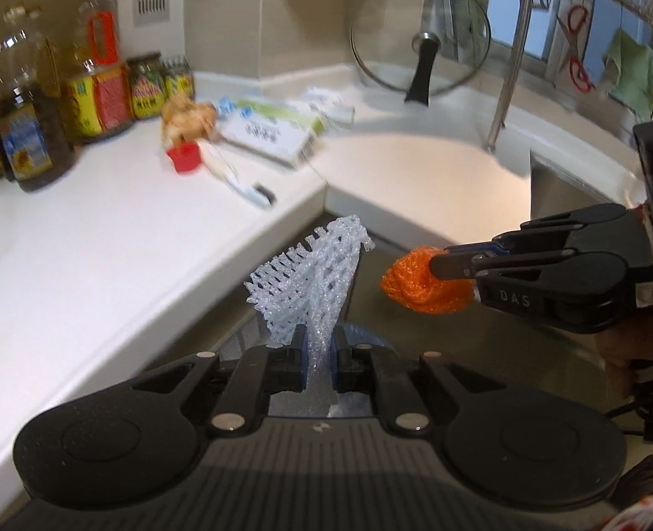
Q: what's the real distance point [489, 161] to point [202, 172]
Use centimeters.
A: around 43.8 centimeters
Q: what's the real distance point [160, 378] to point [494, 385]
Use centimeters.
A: around 9.2 centimeters
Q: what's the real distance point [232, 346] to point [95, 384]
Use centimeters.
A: around 20.8 centimeters
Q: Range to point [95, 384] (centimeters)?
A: around 16.5 centimeters
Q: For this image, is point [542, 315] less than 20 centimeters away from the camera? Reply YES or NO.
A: YES
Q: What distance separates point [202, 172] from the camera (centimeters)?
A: around 33.8 centimeters
